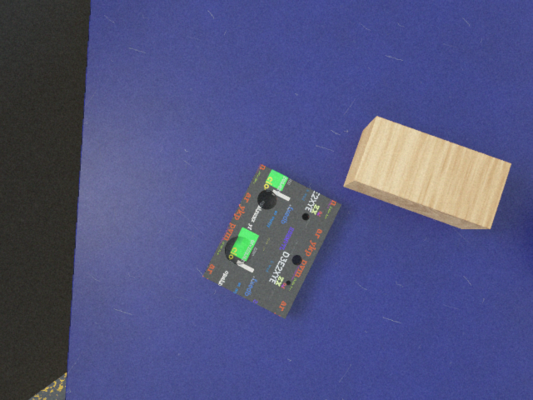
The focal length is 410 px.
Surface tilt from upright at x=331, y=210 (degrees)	90 deg
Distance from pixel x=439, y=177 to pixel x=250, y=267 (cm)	24.1 centimetres
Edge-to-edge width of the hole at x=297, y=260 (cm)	1.3 centimetres
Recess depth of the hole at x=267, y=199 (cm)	2.2 centimetres
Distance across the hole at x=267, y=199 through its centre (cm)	2.4 centimetres
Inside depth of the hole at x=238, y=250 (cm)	1.1 centimetres
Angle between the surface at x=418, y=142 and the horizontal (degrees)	0 deg
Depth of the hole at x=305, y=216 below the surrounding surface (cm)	1.8 centimetres
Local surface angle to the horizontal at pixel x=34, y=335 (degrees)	90 deg
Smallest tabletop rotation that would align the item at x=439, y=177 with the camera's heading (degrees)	70 deg
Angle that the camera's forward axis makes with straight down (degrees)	4 deg
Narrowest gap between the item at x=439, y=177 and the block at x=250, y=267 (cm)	2.5 centimetres
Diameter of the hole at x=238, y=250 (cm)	3.4 centimetres
